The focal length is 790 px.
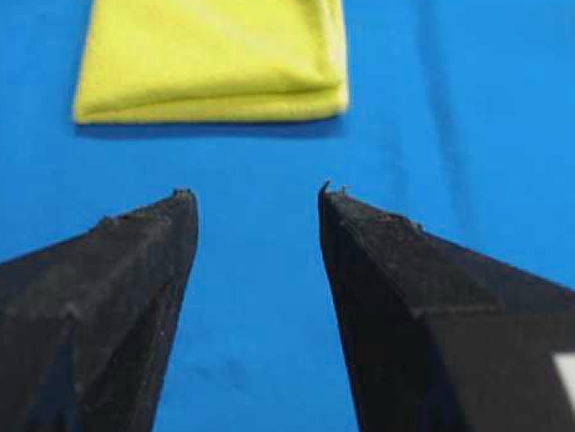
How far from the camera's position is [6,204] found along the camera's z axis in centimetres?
36.8

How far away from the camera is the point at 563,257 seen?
354 millimetres

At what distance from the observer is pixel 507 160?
0.390 metres

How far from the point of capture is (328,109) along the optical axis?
15.80 inches

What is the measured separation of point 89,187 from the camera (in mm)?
376

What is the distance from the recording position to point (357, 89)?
0.423 m

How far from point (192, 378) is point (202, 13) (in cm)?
21.2

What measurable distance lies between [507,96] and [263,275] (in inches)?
6.70

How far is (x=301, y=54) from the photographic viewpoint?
1.356ft

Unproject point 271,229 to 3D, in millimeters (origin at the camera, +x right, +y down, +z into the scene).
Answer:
(-7, 6, 362)

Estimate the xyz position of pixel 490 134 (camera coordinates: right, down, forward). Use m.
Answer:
(0.102, -0.041, 0.402)

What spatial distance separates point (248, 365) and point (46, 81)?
0.672 feet

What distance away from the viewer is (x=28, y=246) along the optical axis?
352 mm

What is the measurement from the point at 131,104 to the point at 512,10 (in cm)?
23.1

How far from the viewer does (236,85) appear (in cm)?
40.4

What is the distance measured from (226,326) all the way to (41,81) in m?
0.187

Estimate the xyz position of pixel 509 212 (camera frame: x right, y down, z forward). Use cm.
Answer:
(10.2, -0.2, 36.9)

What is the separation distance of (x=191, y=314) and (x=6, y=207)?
0.352ft
